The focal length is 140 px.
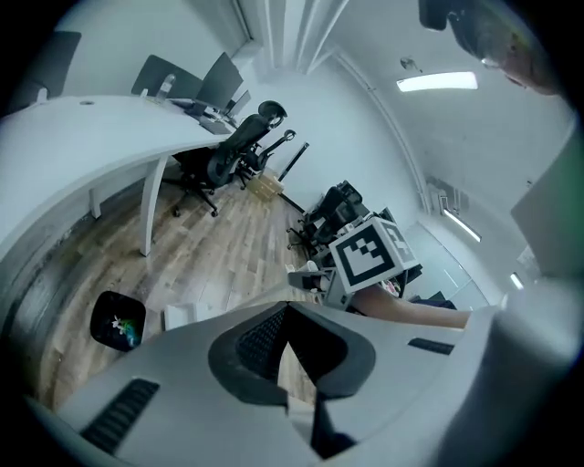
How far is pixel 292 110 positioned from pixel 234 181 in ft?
5.501

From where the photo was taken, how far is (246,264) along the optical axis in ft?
4.051

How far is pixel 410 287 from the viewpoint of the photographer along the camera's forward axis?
2718mm

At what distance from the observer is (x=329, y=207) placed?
5.582ft

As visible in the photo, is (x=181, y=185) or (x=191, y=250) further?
(x=181, y=185)

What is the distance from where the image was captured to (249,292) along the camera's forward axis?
1.063 meters

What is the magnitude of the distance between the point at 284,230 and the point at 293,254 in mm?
485

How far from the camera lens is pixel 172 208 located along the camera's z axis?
3.276ft

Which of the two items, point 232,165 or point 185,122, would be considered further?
point 232,165

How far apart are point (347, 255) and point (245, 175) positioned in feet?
8.283

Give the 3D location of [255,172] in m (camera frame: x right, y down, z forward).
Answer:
(-0.612, -1.114, 2.359)

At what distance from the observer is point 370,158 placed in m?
2.550

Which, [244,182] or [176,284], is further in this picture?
[244,182]

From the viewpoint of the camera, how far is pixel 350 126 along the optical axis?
2.166 meters

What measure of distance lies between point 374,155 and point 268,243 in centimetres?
295.7

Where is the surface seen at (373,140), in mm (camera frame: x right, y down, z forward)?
(1792, -1973, 2318)

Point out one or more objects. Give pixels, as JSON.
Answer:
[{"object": "trash can", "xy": [119, 322]}]

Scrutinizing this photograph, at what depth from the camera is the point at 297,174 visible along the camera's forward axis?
2.771 m
